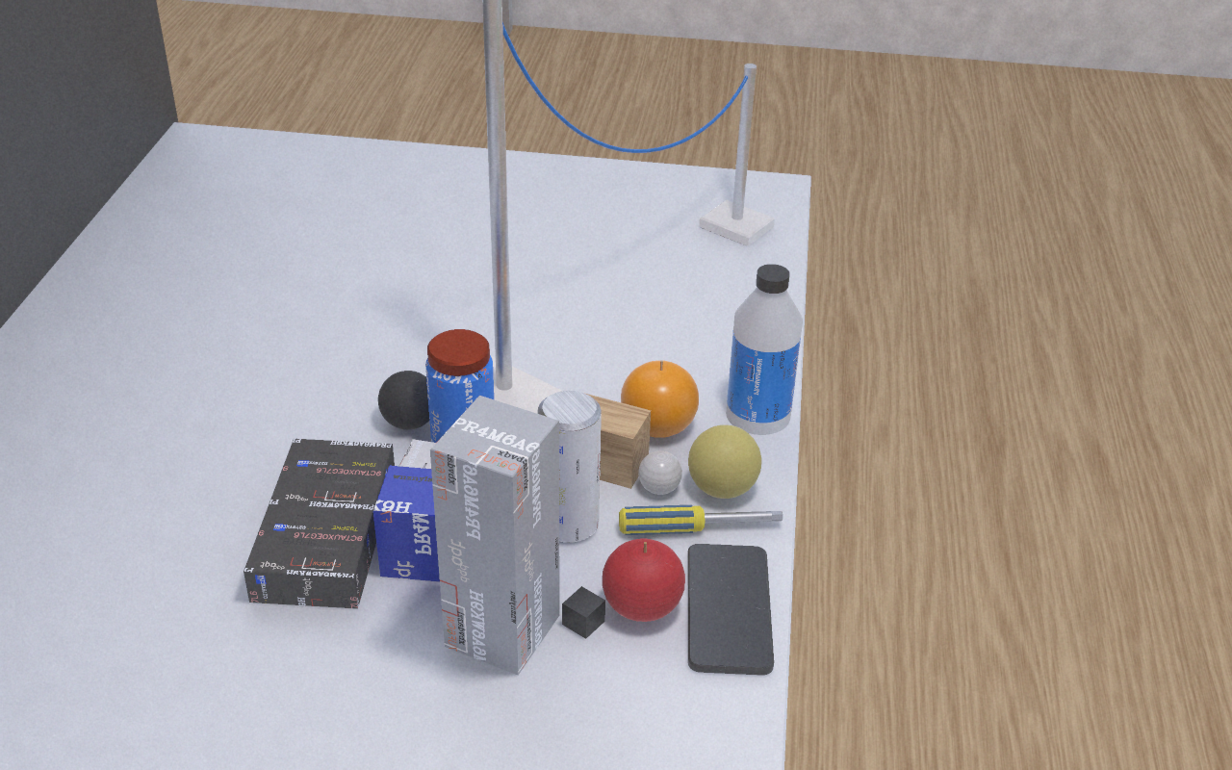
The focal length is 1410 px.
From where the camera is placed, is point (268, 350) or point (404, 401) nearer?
point (404, 401)

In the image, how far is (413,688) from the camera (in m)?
1.100

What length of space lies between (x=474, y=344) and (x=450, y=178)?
52.5 centimetres

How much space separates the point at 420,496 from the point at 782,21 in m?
3.288

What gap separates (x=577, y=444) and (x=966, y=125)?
2930 mm

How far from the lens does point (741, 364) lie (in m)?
1.321

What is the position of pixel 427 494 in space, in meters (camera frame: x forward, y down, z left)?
(1.166, 0.091, 0.156)

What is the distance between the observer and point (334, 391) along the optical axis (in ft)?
4.590

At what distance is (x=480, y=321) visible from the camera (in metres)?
1.501

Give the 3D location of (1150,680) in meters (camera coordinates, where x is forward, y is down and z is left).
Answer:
(2.265, 0.475, -0.861)

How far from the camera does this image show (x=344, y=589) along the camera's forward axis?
115.2 cm

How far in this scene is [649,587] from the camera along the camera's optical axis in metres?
1.122

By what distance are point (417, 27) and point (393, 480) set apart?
3314 mm

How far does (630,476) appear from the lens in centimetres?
128.4

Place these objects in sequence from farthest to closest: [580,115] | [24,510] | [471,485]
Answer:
1. [580,115]
2. [24,510]
3. [471,485]

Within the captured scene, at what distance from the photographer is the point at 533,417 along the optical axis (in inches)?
40.94

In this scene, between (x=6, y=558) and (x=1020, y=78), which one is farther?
(x=1020, y=78)
